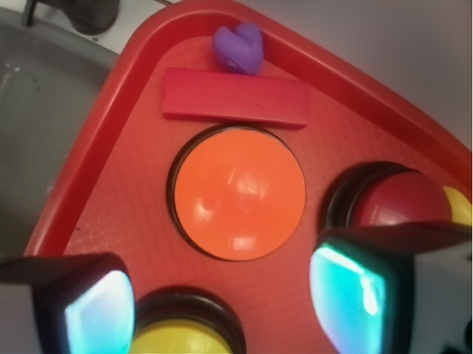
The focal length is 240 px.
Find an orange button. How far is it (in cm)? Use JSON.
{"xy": [238, 194], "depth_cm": 12.4}
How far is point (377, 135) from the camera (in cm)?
16.2
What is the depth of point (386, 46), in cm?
16.3
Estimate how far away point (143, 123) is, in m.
0.151
